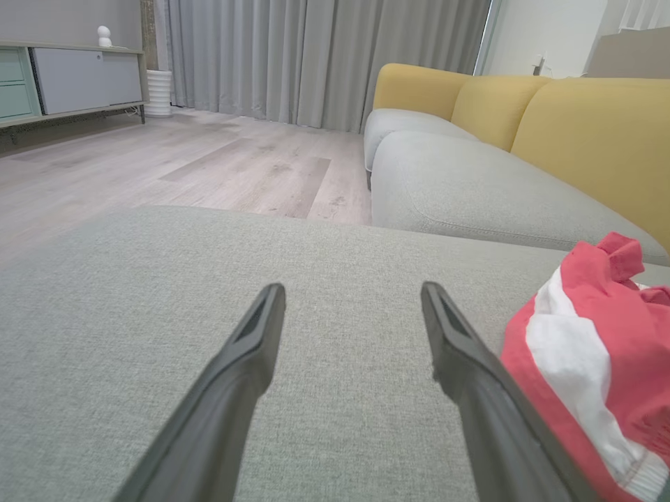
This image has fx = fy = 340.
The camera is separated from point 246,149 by 2.3 meters.
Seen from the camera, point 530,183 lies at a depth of 0.8 meters.
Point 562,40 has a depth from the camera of 1.8 meters.
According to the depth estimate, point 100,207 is 1.3 meters from the camera.
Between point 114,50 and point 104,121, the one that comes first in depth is point 114,50.
